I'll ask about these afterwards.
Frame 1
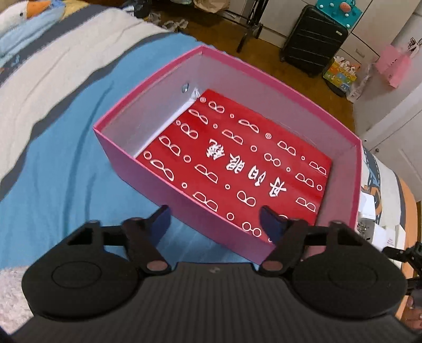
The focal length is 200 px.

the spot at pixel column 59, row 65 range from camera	32.1cm
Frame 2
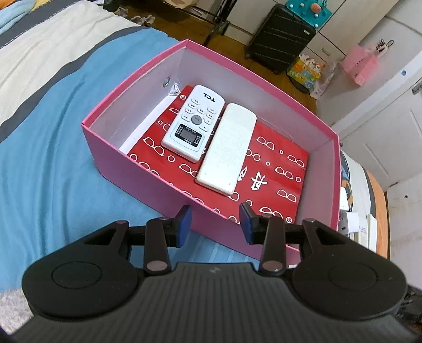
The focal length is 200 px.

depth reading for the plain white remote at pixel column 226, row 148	27.4cm
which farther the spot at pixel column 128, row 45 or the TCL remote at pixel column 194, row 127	The spot at pixel column 128, row 45
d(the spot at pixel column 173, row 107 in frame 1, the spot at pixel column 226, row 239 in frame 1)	22.0cm
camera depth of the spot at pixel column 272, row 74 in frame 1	116.6cm
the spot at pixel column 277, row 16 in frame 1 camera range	113.2cm
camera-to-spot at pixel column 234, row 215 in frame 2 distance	25.1cm
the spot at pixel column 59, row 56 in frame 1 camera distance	33.3cm
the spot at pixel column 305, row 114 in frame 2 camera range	27.7cm
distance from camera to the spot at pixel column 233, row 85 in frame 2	28.9cm
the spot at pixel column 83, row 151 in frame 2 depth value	23.3cm
